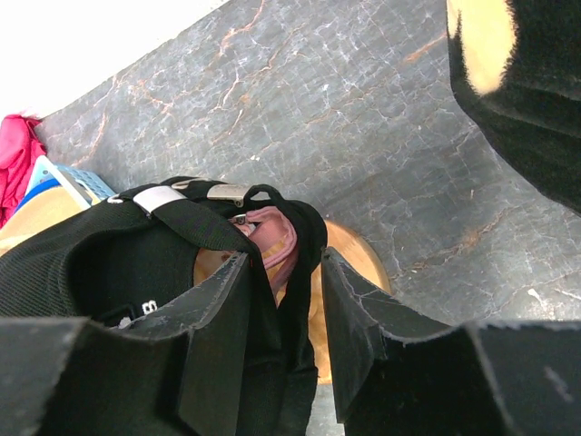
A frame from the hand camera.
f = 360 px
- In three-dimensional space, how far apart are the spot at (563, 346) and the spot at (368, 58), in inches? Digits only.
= 13.7
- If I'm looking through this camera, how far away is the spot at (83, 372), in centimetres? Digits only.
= 3.4
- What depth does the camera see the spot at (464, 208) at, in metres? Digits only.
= 0.285
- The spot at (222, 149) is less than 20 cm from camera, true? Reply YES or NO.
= NO.
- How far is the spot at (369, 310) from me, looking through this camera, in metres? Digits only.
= 0.083
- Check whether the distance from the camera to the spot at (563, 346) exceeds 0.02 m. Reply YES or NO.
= YES.
